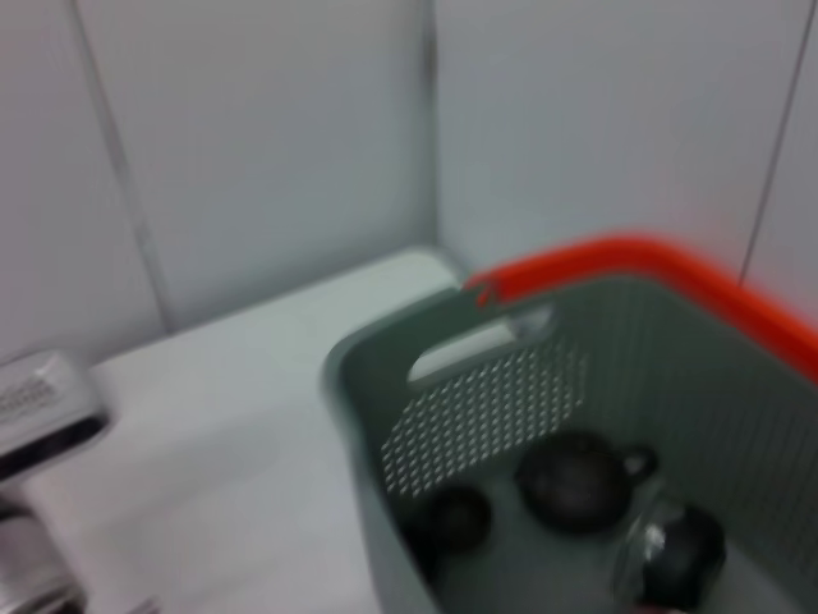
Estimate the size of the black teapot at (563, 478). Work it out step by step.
True size ~ 8.0 cm
Edges: (519, 466), (630, 496)
Apparent size = sqrt((630 - 519)**2 + (496 - 466)**2) = 115 px
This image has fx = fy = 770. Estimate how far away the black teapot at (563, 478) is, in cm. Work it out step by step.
Depth = focal length * true size / apparent size = 770 * 8.0 / 115 = 53.6 cm
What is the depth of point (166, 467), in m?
0.650
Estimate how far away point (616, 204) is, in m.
0.558
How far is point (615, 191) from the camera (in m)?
0.553
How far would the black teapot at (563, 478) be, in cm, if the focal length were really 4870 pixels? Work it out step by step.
Depth = focal length * true size / apparent size = 4870 * 8.0 / 115 = 338.8 cm
